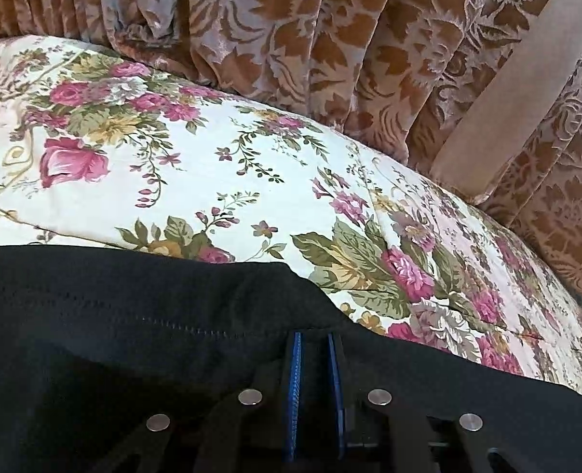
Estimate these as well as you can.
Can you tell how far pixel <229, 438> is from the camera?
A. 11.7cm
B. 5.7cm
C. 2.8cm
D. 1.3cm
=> B
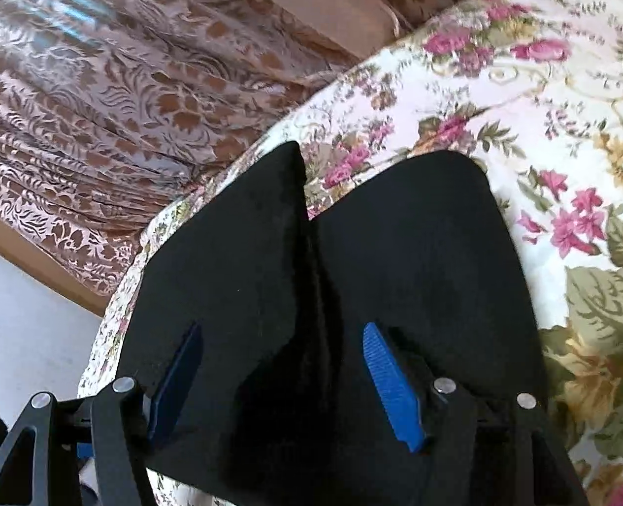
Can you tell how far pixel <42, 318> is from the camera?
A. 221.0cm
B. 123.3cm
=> B
